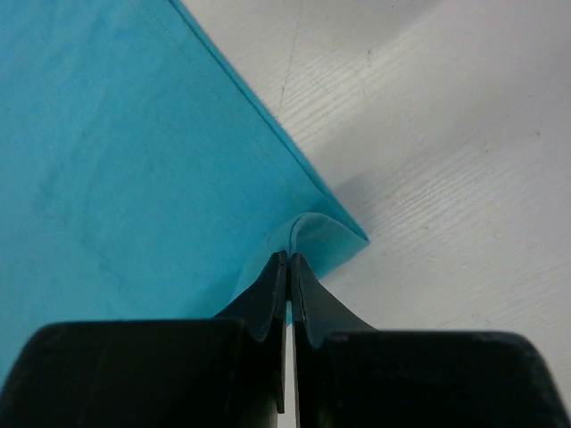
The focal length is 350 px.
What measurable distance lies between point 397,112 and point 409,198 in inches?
1.88

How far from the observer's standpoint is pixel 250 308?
87mm

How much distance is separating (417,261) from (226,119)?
0.455 feet

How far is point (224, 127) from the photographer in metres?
0.201

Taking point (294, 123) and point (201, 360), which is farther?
point (294, 123)

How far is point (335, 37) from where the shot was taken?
0.183 metres

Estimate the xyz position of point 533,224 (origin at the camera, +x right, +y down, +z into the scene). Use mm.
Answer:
(135, 3, 194)

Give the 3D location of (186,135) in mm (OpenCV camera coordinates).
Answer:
(-62, -49, 205)

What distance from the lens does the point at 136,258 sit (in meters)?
0.228

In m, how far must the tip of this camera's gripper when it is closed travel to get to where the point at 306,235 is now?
0.051

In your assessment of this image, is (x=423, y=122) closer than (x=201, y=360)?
No

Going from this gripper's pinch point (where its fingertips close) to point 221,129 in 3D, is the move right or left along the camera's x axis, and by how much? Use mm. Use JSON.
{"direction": "left", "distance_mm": 39}

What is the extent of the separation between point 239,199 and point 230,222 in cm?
1.6

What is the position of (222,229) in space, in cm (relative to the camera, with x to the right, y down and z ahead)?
(-4.3, 0.6, 21.6)

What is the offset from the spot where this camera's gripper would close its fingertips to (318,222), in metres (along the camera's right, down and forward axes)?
(0.016, -0.016, 0.051)

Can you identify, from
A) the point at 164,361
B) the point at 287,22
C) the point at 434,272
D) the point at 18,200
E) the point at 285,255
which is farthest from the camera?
the point at 18,200

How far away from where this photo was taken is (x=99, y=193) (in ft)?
0.724

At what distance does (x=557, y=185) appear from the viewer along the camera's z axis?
0.188 meters

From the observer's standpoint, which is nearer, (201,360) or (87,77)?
(201,360)

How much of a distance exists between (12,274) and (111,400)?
282 mm

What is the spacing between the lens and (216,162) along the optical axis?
0.678 ft

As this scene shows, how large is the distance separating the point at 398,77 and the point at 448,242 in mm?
97

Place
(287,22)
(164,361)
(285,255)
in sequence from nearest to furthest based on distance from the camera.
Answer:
(164,361), (285,255), (287,22)

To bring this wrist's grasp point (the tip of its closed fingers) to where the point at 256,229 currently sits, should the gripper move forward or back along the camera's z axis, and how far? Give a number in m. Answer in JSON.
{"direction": "forward", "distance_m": 0.064}

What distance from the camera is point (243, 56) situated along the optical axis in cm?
19.1

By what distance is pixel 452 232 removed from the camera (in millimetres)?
201

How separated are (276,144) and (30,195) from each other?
0.546 feet
